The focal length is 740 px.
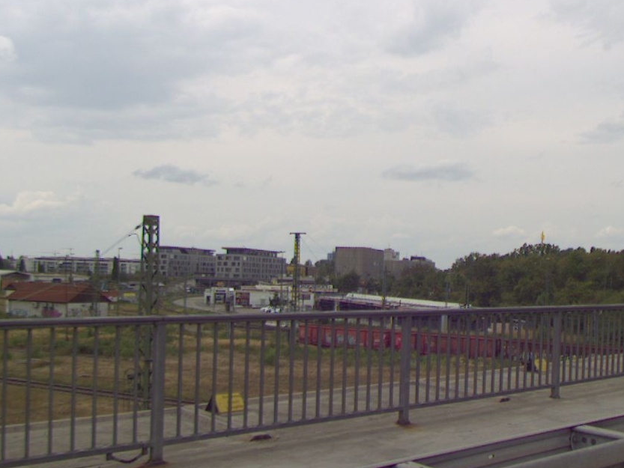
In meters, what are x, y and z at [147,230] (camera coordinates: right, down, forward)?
(-5.10, -0.08, 23.98)

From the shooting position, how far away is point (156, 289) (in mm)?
24131

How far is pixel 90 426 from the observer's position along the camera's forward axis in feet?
147

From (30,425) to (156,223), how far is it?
26.6 metres

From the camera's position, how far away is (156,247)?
24.0 m

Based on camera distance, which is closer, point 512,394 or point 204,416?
point 512,394

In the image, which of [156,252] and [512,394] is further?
[156,252]

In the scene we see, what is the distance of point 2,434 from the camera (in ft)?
139

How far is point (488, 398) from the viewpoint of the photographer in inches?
304

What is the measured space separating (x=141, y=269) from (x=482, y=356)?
18130mm

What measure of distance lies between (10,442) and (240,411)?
15655mm

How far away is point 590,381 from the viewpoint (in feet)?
29.3

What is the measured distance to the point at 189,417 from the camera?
47.7 meters

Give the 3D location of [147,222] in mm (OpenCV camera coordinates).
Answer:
(-5100, -296, 24009)

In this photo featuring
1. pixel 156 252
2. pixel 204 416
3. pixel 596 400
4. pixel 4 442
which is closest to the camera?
pixel 596 400

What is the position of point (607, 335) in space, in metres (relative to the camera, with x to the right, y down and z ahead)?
(3.53, 1.17, 8.56)

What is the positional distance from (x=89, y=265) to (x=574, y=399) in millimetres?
16834

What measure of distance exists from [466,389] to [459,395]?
21.3 inches

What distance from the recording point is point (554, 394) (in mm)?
8048

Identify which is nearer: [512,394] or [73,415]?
[512,394]

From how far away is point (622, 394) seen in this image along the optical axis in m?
8.16

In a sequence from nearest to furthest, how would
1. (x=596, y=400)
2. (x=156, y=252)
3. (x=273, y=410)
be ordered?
1. (x=596, y=400)
2. (x=156, y=252)
3. (x=273, y=410)

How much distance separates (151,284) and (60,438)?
22.2 m
